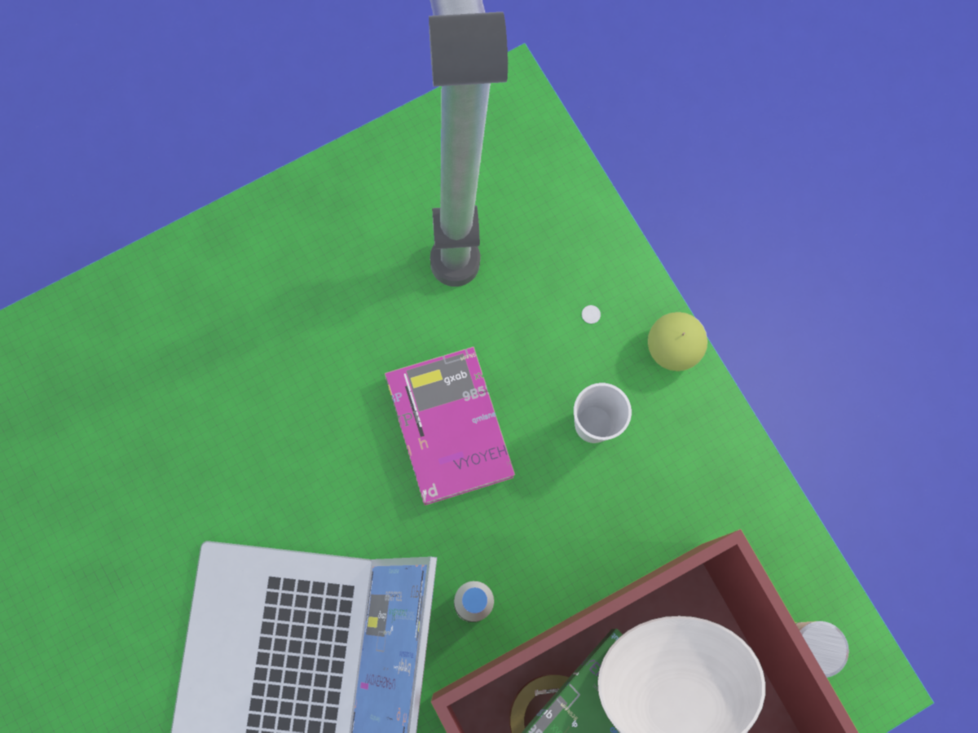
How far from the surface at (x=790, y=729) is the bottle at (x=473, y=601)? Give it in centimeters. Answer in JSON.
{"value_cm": 46}
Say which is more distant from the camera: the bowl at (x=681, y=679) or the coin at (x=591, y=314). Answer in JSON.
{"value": "coin"}
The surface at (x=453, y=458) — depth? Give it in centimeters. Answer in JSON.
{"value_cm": 160}
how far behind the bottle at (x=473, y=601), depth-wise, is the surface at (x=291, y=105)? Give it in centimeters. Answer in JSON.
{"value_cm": 128}
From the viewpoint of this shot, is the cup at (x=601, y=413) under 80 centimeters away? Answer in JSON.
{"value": false}
